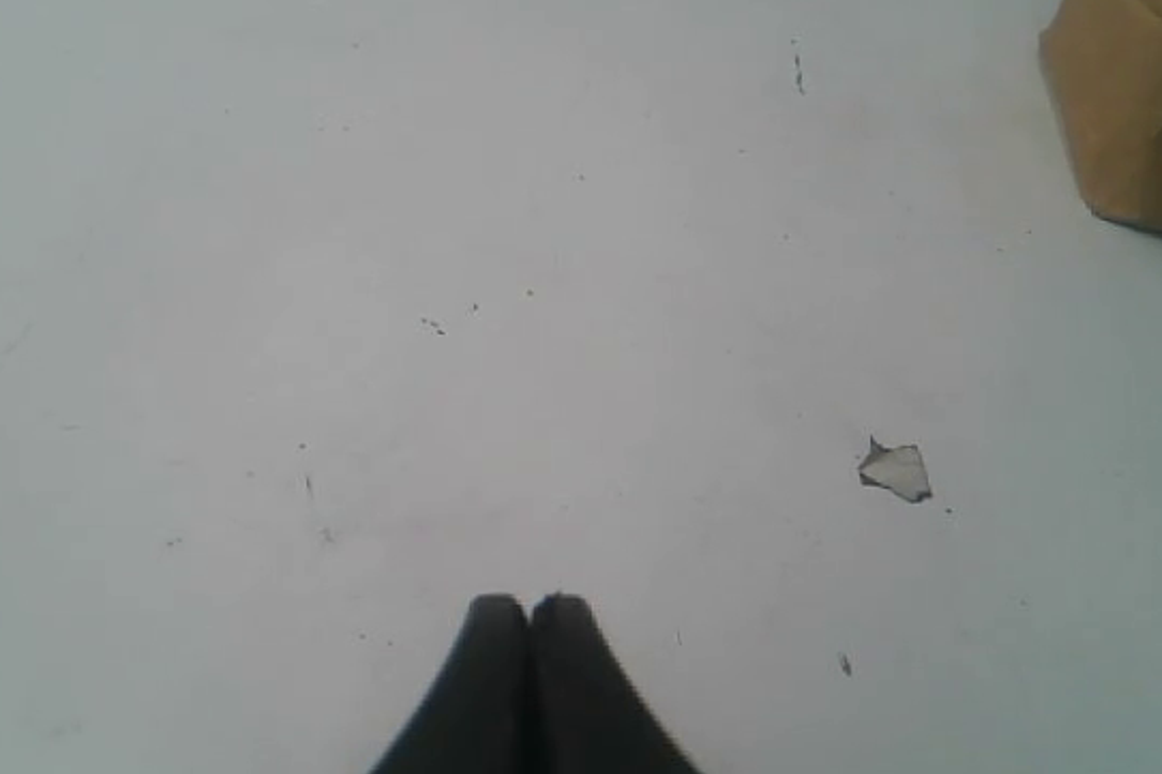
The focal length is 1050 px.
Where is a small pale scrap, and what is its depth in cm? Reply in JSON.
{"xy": [895, 470], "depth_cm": 29.8}
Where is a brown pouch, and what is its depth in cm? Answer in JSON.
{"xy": [1120, 48], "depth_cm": 39.1}
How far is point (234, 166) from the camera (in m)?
0.345
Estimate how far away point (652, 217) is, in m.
0.360
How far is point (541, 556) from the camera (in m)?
0.261
